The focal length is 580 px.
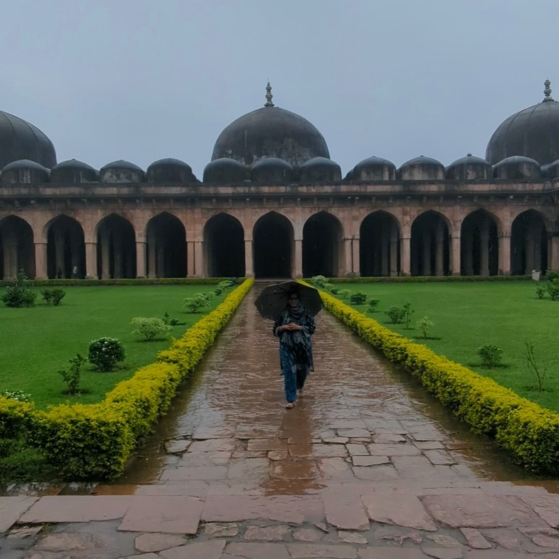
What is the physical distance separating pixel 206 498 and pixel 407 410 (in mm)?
2700

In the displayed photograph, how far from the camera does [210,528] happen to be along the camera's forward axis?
305cm

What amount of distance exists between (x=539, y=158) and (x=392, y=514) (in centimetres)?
3292

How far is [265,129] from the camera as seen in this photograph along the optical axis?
109 feet

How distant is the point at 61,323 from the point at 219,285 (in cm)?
961

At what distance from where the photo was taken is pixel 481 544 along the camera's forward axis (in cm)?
287

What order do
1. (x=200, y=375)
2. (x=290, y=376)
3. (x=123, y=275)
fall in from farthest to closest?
(x=123, y=275)
(x=200, y=375)
(x=290, y=376)

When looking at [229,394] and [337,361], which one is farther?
[337,361]

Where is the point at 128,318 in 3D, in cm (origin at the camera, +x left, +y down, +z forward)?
(333, 85, 1280)

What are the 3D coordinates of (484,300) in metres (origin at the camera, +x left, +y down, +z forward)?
(-5.65, 0.59, 16.09)

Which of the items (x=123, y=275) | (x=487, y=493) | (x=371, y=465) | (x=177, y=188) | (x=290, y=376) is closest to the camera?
(x=487, y=493)

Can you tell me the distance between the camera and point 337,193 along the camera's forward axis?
27.4 meters

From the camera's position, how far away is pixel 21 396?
15.3ft

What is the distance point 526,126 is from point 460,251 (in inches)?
375

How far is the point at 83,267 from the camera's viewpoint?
3148 centimetres

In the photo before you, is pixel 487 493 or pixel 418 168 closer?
pixel 487 493

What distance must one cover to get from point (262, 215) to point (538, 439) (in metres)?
24.4

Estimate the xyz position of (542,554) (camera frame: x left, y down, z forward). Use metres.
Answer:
(-1.25, 1.30, 2.76)

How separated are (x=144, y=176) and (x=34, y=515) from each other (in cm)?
2805

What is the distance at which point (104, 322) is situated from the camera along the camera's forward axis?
469 inches

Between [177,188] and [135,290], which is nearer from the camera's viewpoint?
[135,290]

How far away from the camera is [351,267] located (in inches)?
1126

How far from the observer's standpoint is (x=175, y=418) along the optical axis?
5.39 m
